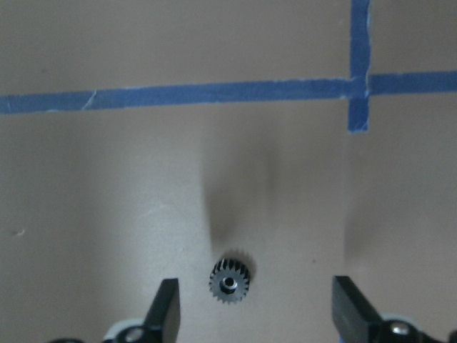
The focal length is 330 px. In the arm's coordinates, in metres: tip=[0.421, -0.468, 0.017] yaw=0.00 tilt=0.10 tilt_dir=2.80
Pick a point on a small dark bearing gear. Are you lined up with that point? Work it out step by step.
Small dark bearing gear: pixel (229, 278)
Where the gripper would land: (255, 273)
Gap right in the picture ≈ -0.014 m
Gap up in the picture ≈ -0.002 m
Picture right, in the arm's axes = (cos(yaw), sin(yaw)) = (cos(0.00), sin(0.00)) = (1.000, 0.000)
Picture up, in the arm's axes = (-sin(yaw), cos(yaw)) = (0.000, 1.000)
Move = gap right · picture right + gap up · picture up = -0.014 · (1.000, 0.000) + (-0.002) · (0.000, 1.000) = (-0.014, -0.002) m
Target = tip + move = (0.421, -0.468) + (-0.014, -0.002) = (0.407, -0.470) m
Length of the move = √((-0.014)² + (-0.002)²) = 0.014 m
Lined up (within 0.02 m)? 0.014 < 0.02, so yes
